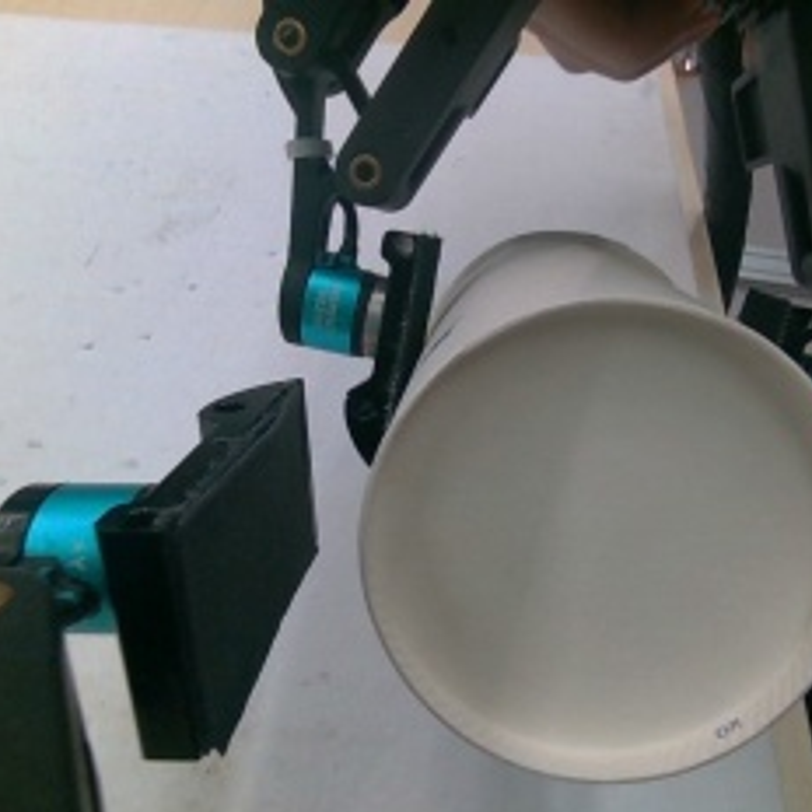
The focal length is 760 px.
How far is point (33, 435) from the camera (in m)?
0.242
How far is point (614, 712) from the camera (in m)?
0.077
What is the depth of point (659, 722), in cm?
7.8
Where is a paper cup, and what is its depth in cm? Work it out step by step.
Position in the image: (614, 533)
Opposite edges: (466, 737), (740, 326)
Size in pixels = √((740 − 466)² + (737 − 326)²) = 494 px
Physical size ≈ 4.9 cm
Depth = focal length × physical size / size in pixels = 760 × 4.9 / 494 = 7.5 cm
